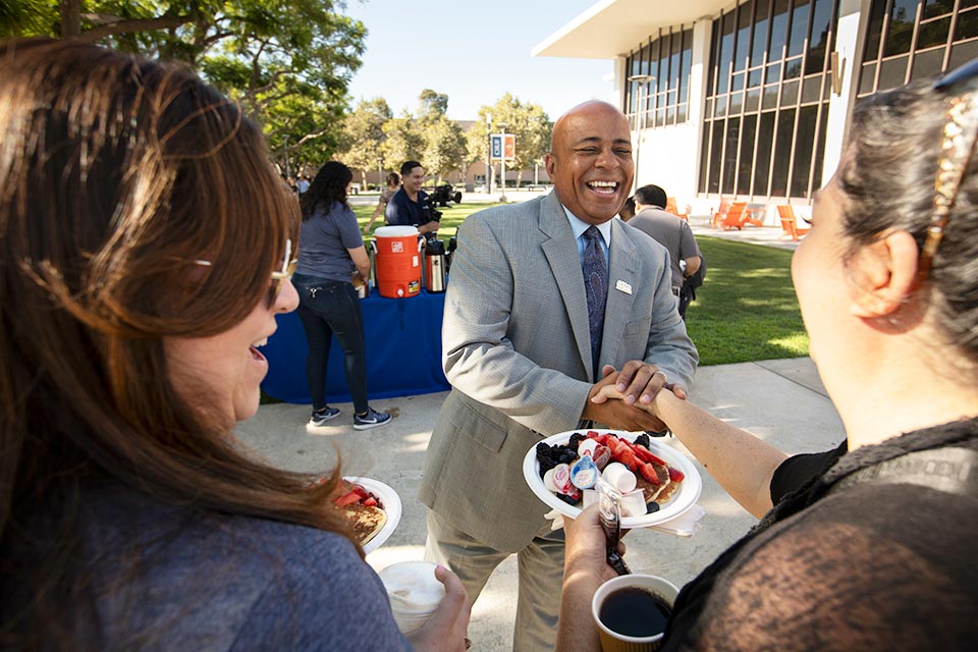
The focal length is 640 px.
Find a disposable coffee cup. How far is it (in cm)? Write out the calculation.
Pixel: (412, 592)
Endpoints: (409, 561), (416, 629)
Apparent size = √((416 − 409)² + (629 − 561)²) = 68 px
Real size ≈ 8.7 cm
Distance from the camera = focal length × real size / apparent size = 640 × 8.7 / 68 = 81.9 cm
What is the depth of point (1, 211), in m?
0.520
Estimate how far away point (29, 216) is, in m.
0.524
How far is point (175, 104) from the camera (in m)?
0.585
